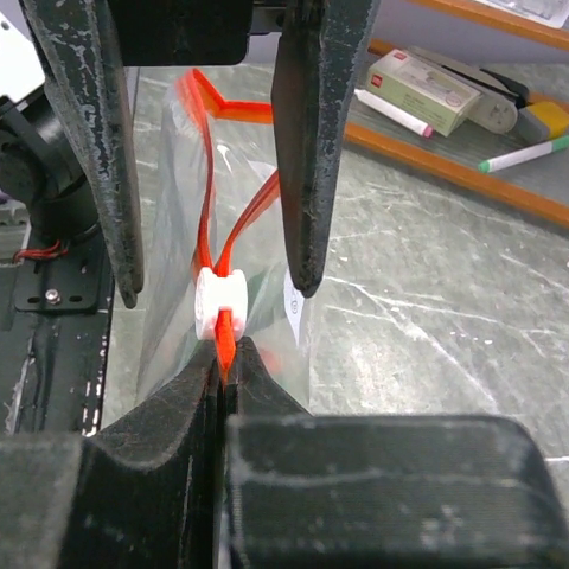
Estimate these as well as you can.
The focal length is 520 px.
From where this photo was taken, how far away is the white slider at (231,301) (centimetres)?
13.2 centimetres
